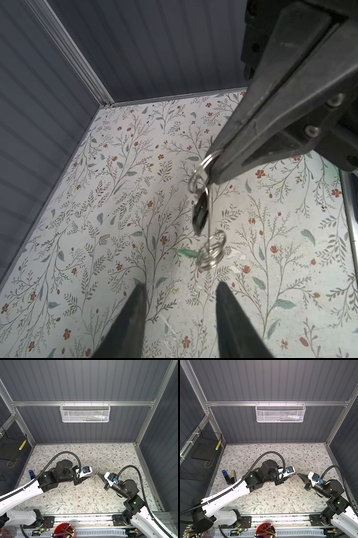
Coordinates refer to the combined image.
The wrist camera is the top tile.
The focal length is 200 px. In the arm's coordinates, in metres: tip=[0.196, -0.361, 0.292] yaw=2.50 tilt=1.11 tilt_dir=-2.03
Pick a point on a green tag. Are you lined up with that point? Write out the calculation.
Green tag: at (187, 253)
Spot straight below the gripper: (238, 319)
Error right in the image ≈ -0.076 m
Error up in the image ≈ 0.098 m
Image right, in the arm's axes = (cos(yaw), sin(yaw)) = (cos(2.50), sin(2.50)) = (-0.801, 0.598)
Image up, in the arm's axes = (-sin(yaw), cos(yaw)) = (-0.598, -0.801)
Move = error right * image right + error up * image up = -0.076 * (-0.801, 0.598) + 0.098 * (-0.598, -0.801) = (0.002, -0.124) m
New position = tip + move = (0.196, -0.361) + (0.002, -0.124) = (0.198, -0.485) m
Distance to move = sqrt(0.002^2 + (-0.124)^2) = 0.124 m
Lined up (within 0.02 m)? 0.124 >= 0.02, so no
